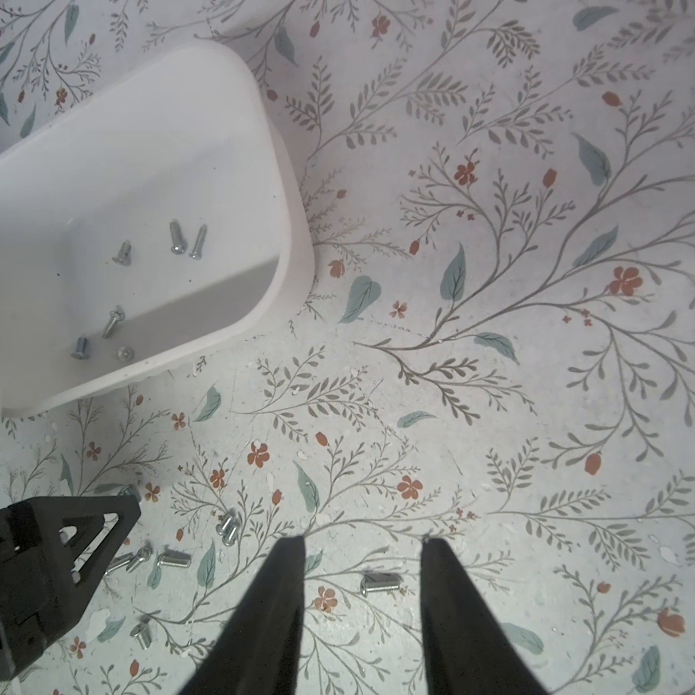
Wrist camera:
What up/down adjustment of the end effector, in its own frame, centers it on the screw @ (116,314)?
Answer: Down: 3.0 centimetres
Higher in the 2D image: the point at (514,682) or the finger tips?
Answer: The finger tips
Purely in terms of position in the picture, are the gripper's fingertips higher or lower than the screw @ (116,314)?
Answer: Lower
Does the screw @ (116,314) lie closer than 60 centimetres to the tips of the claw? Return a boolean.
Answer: True
